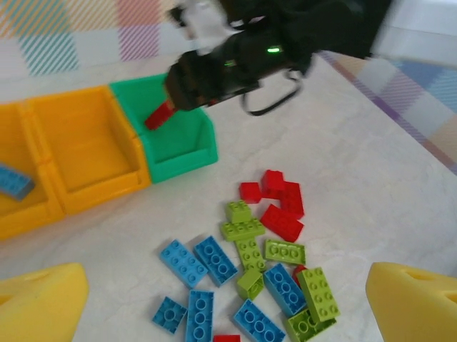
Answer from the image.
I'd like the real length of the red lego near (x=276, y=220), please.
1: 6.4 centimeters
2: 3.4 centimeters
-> 1
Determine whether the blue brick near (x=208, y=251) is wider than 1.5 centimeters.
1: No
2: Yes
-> 2
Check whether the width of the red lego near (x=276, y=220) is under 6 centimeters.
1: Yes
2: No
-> 1
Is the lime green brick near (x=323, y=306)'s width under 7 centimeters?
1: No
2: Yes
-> 2
